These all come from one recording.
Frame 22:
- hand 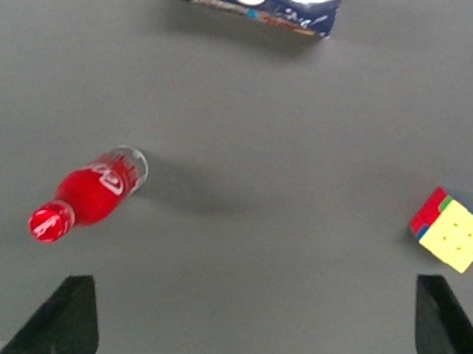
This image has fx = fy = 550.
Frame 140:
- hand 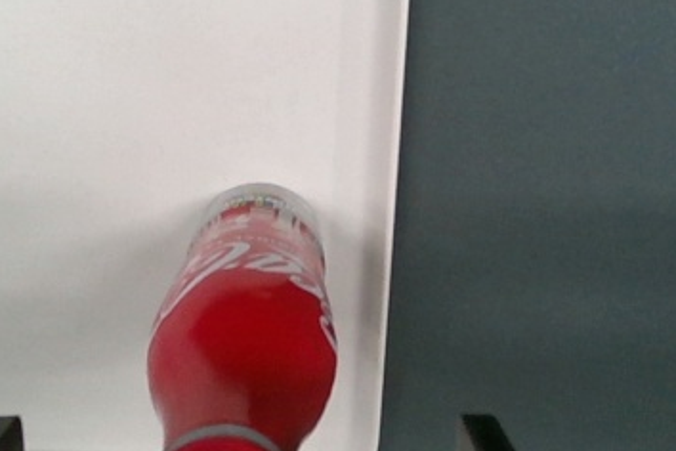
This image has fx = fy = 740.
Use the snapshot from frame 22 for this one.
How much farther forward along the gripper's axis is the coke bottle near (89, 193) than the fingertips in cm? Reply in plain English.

The forward offset of the coke bottle near (89, 193) from the gripper's fingertips along the approach axis is 31.2 centimetres.

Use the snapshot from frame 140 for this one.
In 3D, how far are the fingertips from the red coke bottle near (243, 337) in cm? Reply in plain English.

The gap from the gripper tips to the red coke bottle near (243, 337) is around 2.6 centimetres.

